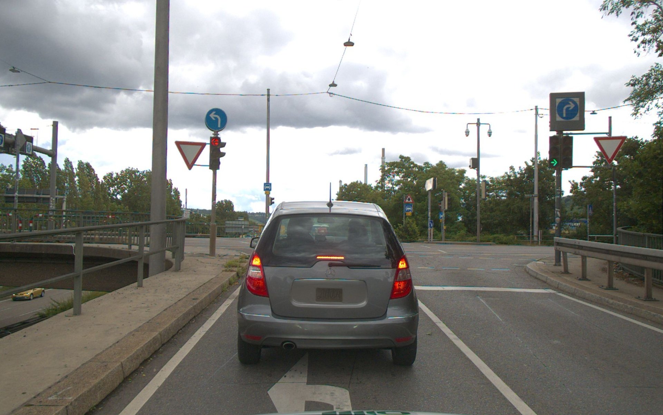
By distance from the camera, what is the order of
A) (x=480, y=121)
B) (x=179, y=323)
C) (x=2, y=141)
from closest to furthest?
(x=179, y=323), (x=480, y=121), (x=2, y=141)

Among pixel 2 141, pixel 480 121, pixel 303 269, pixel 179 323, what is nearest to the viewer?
pixel 303 269

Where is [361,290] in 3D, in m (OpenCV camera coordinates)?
(0.22, 0.74, 5.01)

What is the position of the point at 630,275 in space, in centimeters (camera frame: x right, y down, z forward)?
(663, 154, 1258)

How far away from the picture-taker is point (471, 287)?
443 inches

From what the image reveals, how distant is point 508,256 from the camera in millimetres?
20496

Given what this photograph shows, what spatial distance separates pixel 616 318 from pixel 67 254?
573 inches

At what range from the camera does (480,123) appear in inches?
1170

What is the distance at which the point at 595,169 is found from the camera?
153 feet

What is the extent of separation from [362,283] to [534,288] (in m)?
7.42

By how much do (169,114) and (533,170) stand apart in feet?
143

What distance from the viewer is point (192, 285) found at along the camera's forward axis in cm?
941

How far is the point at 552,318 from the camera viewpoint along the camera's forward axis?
809cm

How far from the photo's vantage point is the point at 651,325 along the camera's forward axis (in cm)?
776

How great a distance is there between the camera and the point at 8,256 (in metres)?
17.2

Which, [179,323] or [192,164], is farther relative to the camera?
[192,164]

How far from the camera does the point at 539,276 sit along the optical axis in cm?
1353

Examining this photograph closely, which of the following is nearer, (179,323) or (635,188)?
(179,323)

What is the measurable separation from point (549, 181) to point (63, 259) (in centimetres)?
4175

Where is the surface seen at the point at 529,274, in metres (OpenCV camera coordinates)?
(4.95, 1.72, 14.33)

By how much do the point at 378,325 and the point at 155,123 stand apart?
8.16 meters

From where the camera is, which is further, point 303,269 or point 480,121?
point 480,121

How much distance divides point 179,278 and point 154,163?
2487 millimetres
